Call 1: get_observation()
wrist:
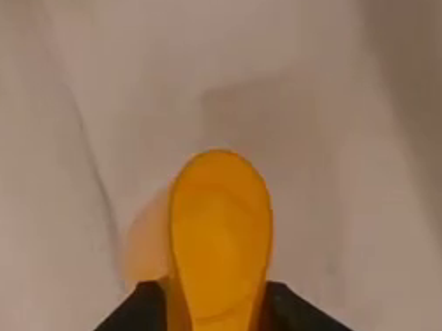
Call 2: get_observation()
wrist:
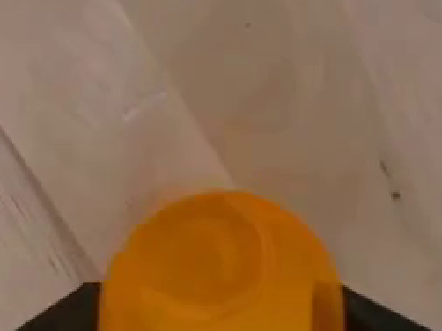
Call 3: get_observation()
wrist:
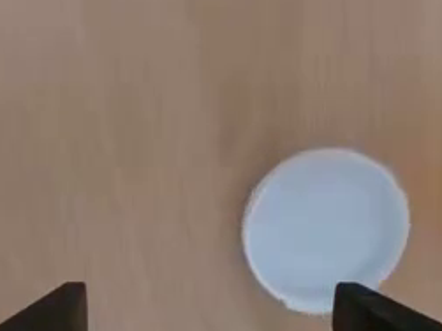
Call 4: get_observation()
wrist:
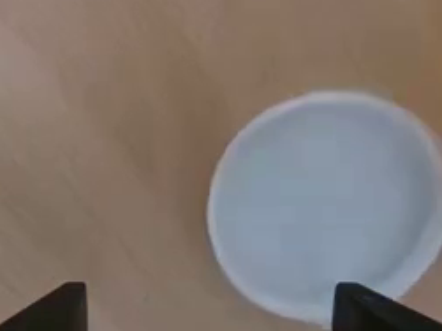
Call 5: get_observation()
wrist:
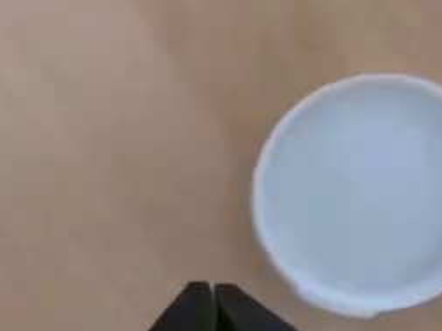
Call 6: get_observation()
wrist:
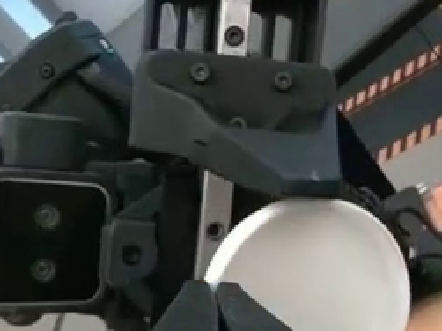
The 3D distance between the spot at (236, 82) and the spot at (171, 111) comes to 2.4cm.
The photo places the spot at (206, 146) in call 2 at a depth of 15.6cm.
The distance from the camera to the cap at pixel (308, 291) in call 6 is 11.2cm.
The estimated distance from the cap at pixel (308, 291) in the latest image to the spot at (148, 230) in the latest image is 9.3cm.
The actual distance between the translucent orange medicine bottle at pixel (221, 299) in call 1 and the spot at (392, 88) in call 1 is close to 15.6cm.
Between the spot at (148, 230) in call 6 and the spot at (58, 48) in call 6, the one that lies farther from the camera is the spot at (58, 48) in call 6.
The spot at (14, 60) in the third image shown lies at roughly 15.1cm from the camera.
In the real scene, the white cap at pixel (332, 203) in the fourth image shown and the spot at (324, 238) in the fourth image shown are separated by 0.8cm, point to point.
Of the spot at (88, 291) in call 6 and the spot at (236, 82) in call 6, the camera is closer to the spot at (236, 82) in call 6.
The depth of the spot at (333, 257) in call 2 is 15.9cm.
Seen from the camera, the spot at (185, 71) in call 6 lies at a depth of 16.9cm.
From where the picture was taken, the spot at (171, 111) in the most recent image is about 16.0cm away.
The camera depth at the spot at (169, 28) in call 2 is 15.2cm.
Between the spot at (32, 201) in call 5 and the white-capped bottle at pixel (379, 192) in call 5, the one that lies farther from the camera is the spot at (32, 201) in call 5.
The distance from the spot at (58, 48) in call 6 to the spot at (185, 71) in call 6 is 10.5cm.
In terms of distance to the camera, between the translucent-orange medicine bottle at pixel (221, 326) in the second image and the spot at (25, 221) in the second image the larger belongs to the spot at (25, 221) in the second image.
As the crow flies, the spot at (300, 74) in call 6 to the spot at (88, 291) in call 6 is 10.3cm.
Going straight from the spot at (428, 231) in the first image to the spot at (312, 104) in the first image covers 7.2cm.
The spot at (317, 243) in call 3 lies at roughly 16.5cm from the camera.
